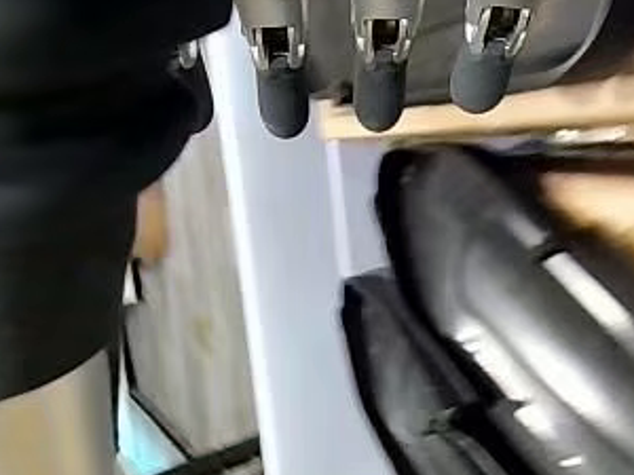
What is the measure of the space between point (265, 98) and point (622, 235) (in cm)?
18.0

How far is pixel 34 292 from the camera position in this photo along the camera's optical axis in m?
0.064

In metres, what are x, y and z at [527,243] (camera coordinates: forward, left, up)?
(0.303, -0.097, -0.003)

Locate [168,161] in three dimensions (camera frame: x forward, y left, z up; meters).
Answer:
(0.067, 0.015, 0.008)

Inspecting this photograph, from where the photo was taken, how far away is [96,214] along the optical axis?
63 millimetres

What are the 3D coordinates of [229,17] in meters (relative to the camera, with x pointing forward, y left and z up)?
(0.072, 0.009, 0.023)

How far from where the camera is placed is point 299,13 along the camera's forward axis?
5.94 inches

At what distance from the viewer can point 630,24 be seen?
21.5 cm

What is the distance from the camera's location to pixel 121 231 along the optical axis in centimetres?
6.8

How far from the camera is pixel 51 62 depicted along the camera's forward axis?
0.176 ft

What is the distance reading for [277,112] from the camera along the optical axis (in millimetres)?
175

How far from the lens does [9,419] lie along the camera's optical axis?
7.1 centimetres

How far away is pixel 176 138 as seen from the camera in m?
0.067
